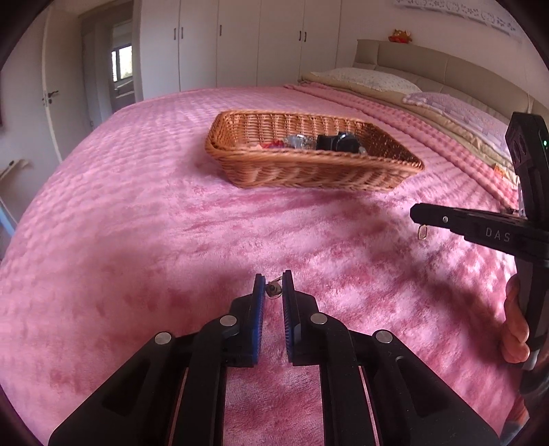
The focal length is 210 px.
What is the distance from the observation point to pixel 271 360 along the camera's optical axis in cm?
11.1

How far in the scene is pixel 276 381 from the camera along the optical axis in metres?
0.101

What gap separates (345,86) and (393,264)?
1282mm

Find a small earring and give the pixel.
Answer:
(273, 289)

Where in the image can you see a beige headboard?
(429, 66)

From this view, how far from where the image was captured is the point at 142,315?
0.121 m

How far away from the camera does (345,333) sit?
6.6 centimetres

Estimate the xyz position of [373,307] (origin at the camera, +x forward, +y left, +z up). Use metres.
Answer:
(0.142, -0.076, -0.062)

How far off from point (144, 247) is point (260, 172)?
5.57 inches

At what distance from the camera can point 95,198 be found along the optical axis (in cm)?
21.6

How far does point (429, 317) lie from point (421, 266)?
0.059 m

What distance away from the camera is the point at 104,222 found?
0.602ft

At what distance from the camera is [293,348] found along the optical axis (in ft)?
0.217

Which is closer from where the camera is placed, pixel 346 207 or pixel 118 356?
pixel 118 356

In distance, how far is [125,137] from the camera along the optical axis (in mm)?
400

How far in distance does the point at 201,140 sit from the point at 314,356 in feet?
1.270

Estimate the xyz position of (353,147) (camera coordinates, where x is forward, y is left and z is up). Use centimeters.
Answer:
(27.4, -11.4, 11.4)

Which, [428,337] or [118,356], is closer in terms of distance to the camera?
[118,356]
